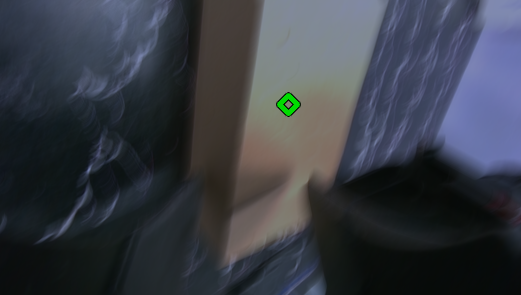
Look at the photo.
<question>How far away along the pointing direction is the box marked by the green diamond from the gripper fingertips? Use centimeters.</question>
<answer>Depth-wise, along the approach, the box marked by the green diamond lies in front of the fingers by 1.7cm.</answer>
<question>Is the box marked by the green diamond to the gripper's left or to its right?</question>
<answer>Aligning the TCP with the box marked by the green diamond requires a shift to the right.</answer>
